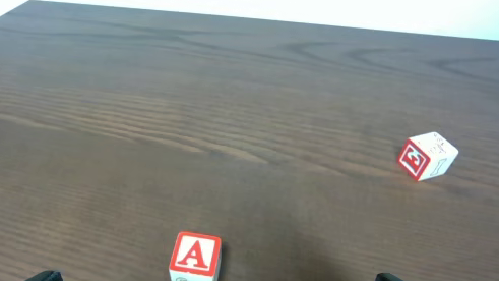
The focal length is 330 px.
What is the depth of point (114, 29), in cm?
53.7
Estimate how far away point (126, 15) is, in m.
0.573
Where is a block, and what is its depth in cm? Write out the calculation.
Position in the image: (194, 268)
Endpoints: (171, 259), (218, 267)
Size in pixels = √((218 − 171)² + (267 − 259)²) = 48 px
True size ≈ 3.1 cm
Distance = focal length × true size / size in pixels = 330 × 3.1 / 48 = 21.3 cm
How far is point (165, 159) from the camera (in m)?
0.326
